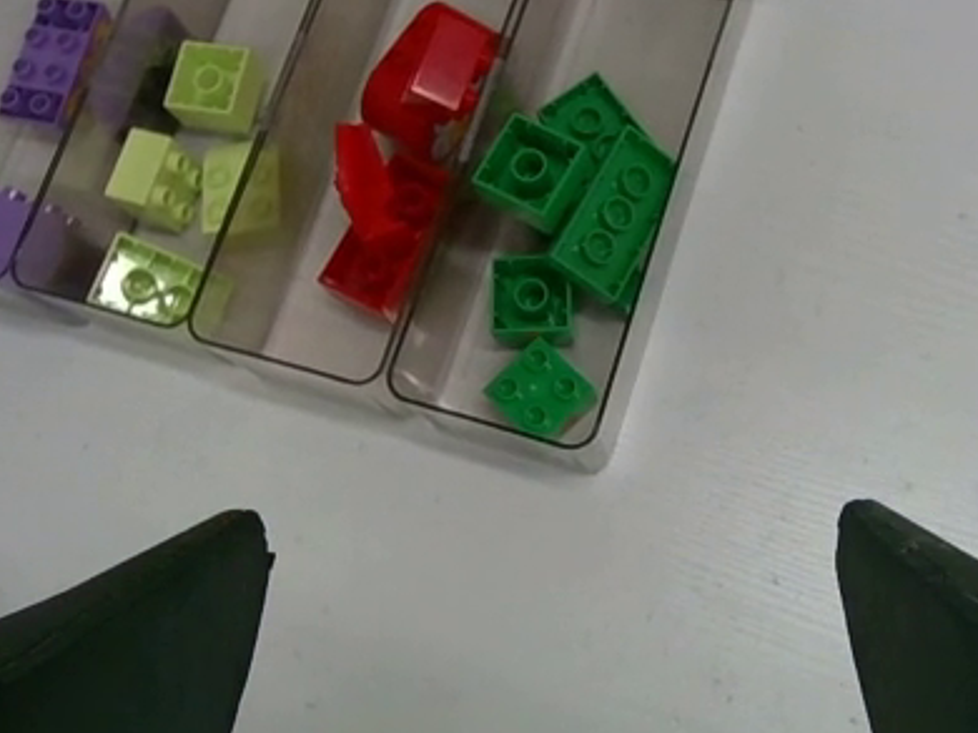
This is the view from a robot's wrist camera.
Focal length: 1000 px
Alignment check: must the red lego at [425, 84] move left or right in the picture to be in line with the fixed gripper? right
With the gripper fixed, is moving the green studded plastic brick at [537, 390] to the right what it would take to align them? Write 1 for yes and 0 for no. 1
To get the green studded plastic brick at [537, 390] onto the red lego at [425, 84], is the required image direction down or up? up
